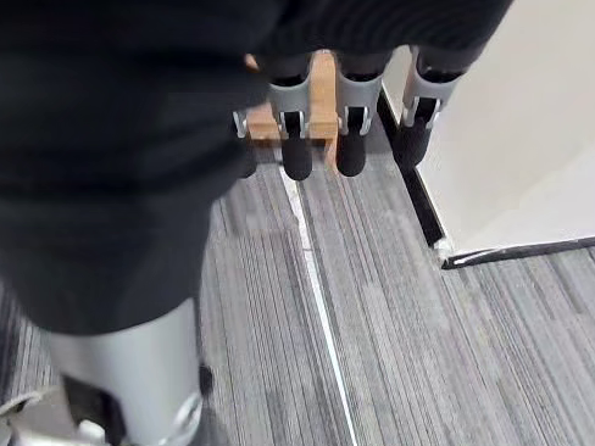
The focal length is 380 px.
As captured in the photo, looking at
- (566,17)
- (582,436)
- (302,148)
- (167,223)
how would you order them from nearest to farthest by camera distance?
(167,223), (302,148), (566,17), (582,436)

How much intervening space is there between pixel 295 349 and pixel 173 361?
0.563 m

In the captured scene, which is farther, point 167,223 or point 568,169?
point 568,169

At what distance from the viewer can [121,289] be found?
0.065 m

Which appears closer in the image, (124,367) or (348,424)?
(124,367)

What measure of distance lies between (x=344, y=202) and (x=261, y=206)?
0.174 m

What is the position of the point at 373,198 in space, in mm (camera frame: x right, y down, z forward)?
(163, -53, 824)

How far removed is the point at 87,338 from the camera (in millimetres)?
69

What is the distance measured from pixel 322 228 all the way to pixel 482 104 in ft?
1.156

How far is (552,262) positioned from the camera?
0.816 meters

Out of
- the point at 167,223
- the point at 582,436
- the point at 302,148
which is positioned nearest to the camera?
the point at 167,223

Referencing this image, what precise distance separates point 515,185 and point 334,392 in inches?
17.39

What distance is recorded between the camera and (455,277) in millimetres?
749

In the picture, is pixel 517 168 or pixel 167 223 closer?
pixel 167 223

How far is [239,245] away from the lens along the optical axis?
2.308 feet

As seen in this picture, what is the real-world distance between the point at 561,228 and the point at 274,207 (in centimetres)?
56.9

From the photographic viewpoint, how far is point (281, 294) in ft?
2.175

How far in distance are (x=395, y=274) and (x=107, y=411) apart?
0.691m

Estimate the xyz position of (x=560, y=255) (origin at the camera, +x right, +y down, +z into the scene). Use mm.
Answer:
(576, 71, 832)

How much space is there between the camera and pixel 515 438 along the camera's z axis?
1.944 feet

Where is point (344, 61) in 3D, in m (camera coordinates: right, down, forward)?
(0.016, -0.056, 0.138)

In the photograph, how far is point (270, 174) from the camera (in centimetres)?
81.2

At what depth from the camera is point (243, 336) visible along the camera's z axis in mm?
608
